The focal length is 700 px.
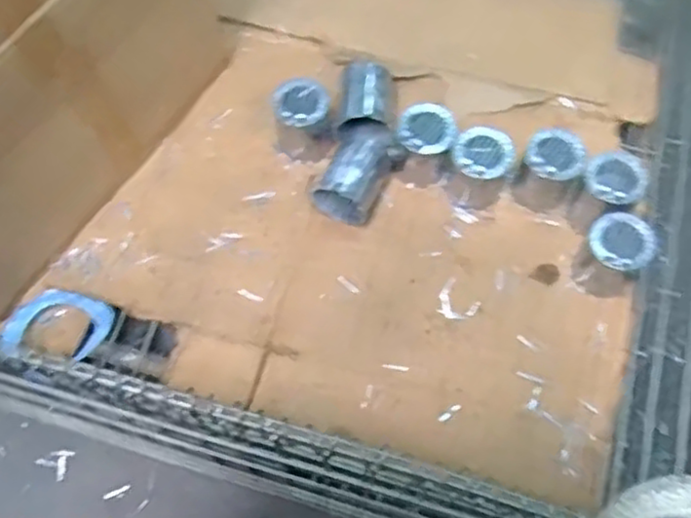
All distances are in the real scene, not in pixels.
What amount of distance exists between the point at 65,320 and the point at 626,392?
2.679ft

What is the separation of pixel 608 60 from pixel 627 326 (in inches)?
18.27

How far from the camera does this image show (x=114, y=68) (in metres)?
1.018

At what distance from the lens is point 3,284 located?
1027 millimetres

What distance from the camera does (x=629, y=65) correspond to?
117.5 cm

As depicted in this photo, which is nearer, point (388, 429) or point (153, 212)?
point (388, 429)

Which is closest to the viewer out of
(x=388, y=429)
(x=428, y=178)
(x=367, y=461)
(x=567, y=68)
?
(x=367, y=461)

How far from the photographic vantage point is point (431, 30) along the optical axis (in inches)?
49.94

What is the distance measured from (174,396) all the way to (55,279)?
512 mm

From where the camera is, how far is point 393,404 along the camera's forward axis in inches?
39.52

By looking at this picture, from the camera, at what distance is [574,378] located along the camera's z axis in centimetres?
100.6

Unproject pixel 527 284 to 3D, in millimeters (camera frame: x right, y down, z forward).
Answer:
(275, 39, 1065)

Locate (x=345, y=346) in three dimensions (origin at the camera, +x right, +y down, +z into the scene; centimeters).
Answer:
(0.0, 12.8, 103.4)

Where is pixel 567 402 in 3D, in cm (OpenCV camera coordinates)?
(31.2, 20.2, 99.3)

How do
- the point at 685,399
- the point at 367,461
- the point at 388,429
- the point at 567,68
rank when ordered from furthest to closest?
the point at 567,68 → the point at 388,429 → the point at 685,399 → the point at 367,461

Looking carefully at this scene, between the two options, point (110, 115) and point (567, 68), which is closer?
point (110, 115)

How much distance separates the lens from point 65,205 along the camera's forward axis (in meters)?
1.056

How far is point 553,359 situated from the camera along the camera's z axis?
1.017 m

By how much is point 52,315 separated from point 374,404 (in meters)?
0.498

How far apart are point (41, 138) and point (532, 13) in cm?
82.7

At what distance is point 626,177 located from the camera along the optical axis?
3.312 feet

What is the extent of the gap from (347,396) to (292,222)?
0.941ft

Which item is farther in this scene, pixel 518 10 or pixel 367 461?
pixel 518 10
